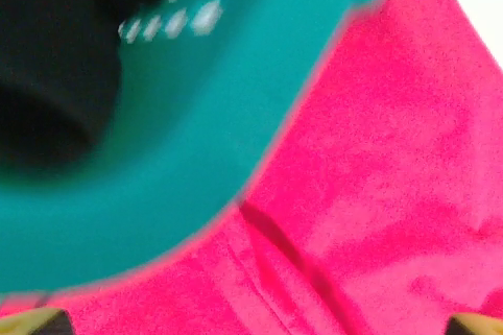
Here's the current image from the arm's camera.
To bring the red cloth at column 410, row 204 to the horizontal middle of the image, push it to the left.
Since the red cloth at column 410, row 204 won't move, the teal basket at column 220, row 58 must go to the right in the image to meet it.
The vertical direction in the picture that takes the teal basket at column 220, row 58 to the red cloth at column 410, row 204 is down.
Pushing the teal basket at column 220, row 58 to the red cloth at column 410, row 204 moves it, in depth from the camera, farther
